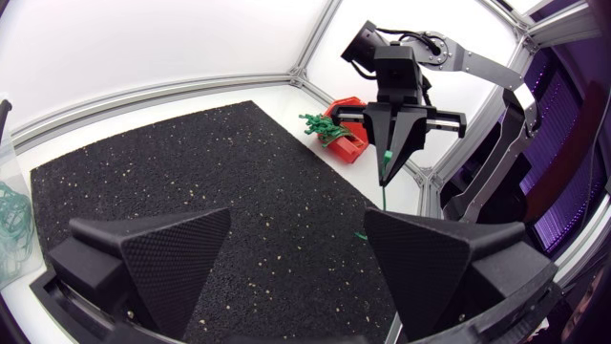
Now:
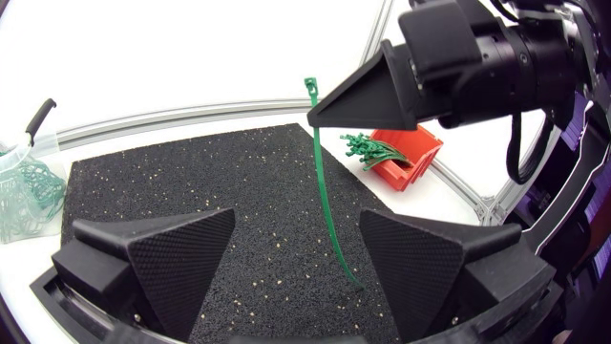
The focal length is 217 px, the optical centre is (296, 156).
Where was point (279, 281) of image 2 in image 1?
[278, 256]
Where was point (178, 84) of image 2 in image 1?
[134, 64]
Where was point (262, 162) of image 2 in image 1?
[229, 144]
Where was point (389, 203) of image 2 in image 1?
[345, 175]
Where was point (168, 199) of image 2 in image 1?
[151, 195]
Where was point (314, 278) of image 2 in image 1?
[305, 248]
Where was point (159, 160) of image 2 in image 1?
[128, 152]
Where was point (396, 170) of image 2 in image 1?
[349, 146]
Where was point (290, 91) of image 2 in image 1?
[239, 68]
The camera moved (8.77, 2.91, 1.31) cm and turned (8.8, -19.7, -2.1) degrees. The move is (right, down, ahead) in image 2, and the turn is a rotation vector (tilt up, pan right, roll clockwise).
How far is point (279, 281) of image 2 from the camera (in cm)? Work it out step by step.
Match in image 1: (278, 256)
Lens distortion: too large to triangulate
Depth by eye: about 25.1 cm
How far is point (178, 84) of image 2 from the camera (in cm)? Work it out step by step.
Match in image 1: (134, 64)
Lens distortion: too large to triangulate
Depth by eye: about 47.1 cm
